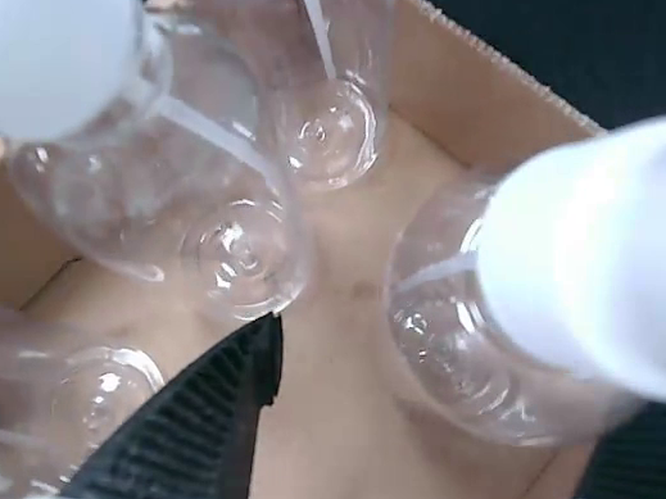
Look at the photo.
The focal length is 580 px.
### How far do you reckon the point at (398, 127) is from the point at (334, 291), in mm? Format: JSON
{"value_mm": 56}

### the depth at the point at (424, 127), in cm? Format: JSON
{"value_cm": 17.8}

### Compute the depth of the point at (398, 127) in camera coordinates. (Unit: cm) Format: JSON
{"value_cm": 18.3}

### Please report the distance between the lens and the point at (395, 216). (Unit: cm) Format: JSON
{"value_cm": 17.7}

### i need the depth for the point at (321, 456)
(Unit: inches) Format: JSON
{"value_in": 6.3}

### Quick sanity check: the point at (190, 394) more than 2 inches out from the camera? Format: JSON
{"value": true}

